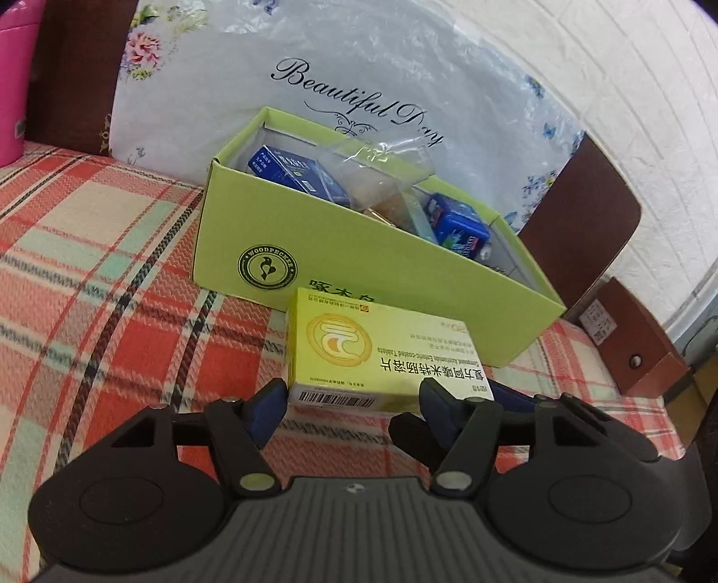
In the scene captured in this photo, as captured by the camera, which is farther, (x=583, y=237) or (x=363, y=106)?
(x=583, y=237)

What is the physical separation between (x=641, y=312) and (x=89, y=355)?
0.66 meters

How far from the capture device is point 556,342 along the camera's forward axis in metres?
0.39

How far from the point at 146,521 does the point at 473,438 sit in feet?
0.25

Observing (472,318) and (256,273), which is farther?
(472,318)

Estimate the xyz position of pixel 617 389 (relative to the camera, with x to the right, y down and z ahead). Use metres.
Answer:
(0.427, 0.141, 0.402)

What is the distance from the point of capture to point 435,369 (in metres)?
0.17

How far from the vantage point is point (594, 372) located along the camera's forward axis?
0.40m

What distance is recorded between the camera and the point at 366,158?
0.30 metres

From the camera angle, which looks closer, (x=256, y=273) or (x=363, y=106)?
(x=256, y=273)

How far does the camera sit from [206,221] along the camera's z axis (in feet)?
0.56

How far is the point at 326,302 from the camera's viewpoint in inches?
6.91

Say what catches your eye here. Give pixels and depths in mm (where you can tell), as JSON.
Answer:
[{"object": "open lime-green cardboard box", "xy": [314, 251], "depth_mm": 189}, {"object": "clear crumpled plastic bag", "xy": [382, 157]}]

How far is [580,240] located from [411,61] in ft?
1.10

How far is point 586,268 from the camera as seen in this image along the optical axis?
0.43 metres

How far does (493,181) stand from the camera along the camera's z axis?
32.8cm

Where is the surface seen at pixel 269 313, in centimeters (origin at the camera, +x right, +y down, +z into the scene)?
(-5.6, 0.7, 21.8)

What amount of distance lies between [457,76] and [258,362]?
0.30 metres
